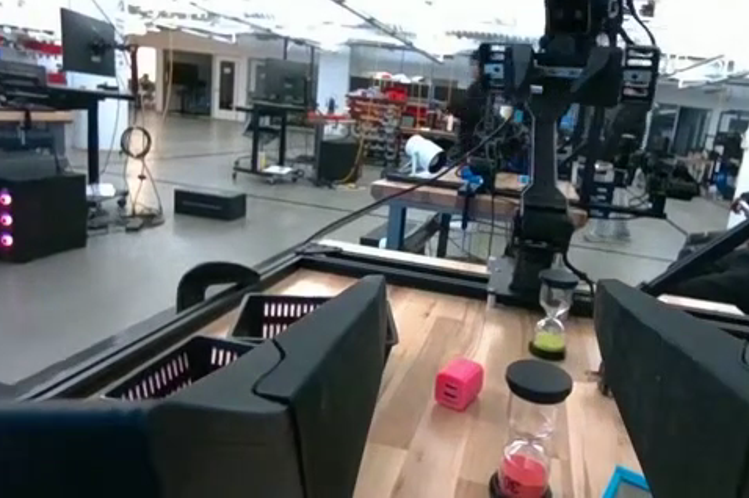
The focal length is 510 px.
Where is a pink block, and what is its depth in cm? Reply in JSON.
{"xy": [458, 382], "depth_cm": 47.1}
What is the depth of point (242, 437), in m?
0.047
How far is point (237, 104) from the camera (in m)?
4.772
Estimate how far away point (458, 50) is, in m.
4.499
